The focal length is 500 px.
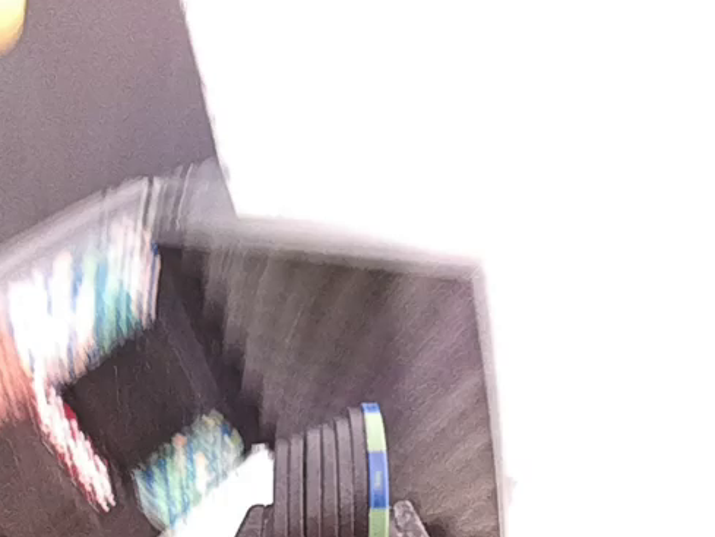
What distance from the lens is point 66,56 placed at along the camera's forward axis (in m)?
0.25

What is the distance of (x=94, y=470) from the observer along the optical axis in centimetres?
25.7

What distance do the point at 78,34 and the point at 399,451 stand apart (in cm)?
31.0

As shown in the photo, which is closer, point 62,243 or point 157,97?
point 62,243

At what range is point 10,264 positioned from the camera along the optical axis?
0.761 feet

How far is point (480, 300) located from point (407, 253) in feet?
0.10

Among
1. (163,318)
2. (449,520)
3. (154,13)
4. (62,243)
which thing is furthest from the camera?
(154,13)

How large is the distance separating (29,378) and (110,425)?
6.6cm

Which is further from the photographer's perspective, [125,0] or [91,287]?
[125,0]

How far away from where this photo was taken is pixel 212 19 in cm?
35.0

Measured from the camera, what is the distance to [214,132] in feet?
1.17

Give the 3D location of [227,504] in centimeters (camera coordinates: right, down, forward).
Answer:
(-9.2, 17.0, 32.3)

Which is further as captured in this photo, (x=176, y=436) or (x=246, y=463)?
(x=246, y=463)

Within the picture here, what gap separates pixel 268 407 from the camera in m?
0.31

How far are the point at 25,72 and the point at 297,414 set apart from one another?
0.868 feet

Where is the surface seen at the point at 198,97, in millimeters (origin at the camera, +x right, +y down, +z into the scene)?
(-117, -127, 341)

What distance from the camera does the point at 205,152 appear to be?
13.71 inches

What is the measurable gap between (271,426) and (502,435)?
0.612 feet

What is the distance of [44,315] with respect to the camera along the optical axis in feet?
0.76

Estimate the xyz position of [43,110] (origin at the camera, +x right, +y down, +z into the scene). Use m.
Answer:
(-0.186, -0.095, 0.246)

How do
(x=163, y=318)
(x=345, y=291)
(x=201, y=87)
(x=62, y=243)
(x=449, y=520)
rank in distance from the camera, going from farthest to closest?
(x=201, y=87), (x=163, y=318), (x=62, y=243), (x=449, y=520), (x=345, y=291)

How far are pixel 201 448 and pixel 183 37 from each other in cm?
29.7

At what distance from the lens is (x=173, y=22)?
318 millimetres
